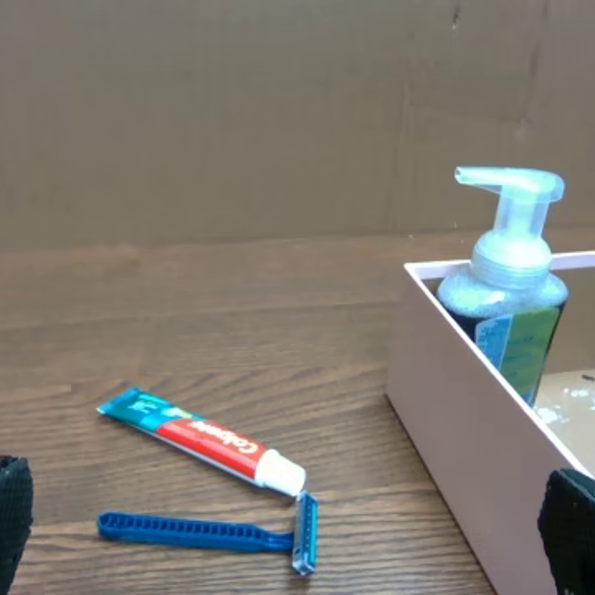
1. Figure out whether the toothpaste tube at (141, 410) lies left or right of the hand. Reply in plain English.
With respect to the fingers, the toothpaste tube at (141, 410) is located on the left.
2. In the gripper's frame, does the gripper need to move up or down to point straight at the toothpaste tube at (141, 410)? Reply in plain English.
In the end effector's frame, pointing straight at the toothpaste tube at (141, 410) requires the gripper to move down.
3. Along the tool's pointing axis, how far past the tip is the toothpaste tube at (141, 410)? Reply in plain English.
The axial distance from the jaws to the toothpaste tube at (141, 410) is 20.9 cm.
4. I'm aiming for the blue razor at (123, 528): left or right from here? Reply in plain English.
Measured against the claw, the blue razor at (123, 528) lies left.
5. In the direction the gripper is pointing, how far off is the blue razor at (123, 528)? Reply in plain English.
Along the gripper's pointing direction, the blue razor at (123, 528) lies ahead of the fingertips by 12.3 cm.
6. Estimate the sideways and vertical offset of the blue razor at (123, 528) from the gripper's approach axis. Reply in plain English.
Aligning the claw with the blue razor at (123, 528) in gripper coordinates takes 8.2 cm to the left and 15.4 cm down.
